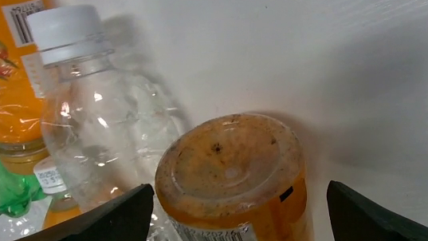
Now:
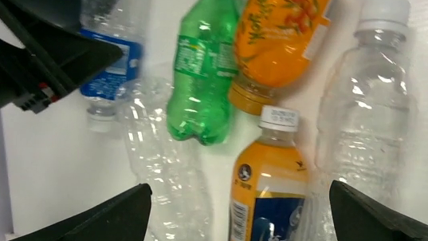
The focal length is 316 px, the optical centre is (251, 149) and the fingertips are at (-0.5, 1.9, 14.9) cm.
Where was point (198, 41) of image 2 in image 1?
out of view
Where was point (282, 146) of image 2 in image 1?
[70, 207]
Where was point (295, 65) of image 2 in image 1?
[38, 109]
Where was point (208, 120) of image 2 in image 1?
[1, 191]
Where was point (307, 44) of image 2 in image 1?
[30, 83]
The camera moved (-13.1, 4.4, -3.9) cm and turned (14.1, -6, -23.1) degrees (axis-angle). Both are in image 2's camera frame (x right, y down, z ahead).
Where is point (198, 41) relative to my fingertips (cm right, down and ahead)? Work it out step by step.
Same point in image 1: out of view, so can't triangulate
Estimated depth ≈ 26.1 cm
Right of the camera = (x − centre x) × depth / focal length = (198 − 251) × 26.1 / 316 = -4.4 cm
Down from the camera = (y − centre y) × depth / focal length = (41 − 149) × 26.1 / 316 = -8.9 cm
From the fingertips = (right, down, depth) − fingertips = (-4.4, -8.9, 26.1) − (-0.5, 1.9, 14.9) = (-3.9, -10.8, 11.2) cm
Is that point where the fingertips would close? no
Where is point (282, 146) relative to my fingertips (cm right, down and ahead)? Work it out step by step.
Same point in image 1: (70, 207)
Lens distortion: small
Corrected for the turn = (70, 207) rotated by (-14.1, 6, 23.1) degrees = (80, 213)
Disparity in x = 80 − 282 = -202 px
Pixels from centre = 80 − 251 = -171 px
Depth = (focal length × move right − pixels from centre × move ahead) / disparity = (316 × (-13.1) − (-171) × (-3.9)) / (-202) = (-4139.6 − 666.9) / (-202) = -4806.5 / (-202) = 23.8 cm
Right of the camera = (x − centre x) × depth / focal length = (282 − 251) × 23.8 / 316 = 2.3 cm
Down from the camera = (y − centre y) × depth / focal length = (146 − 149) × 23.8 / 316 = -0.2 cm
From the fingertips = (right, down, depth) − fingertips = (2.3, -0.2, 23.8) − (-0.5, 1.9, 14.9) = (2.8, -2.1, 8.9) cm
Is that point where the fingertips would close? no
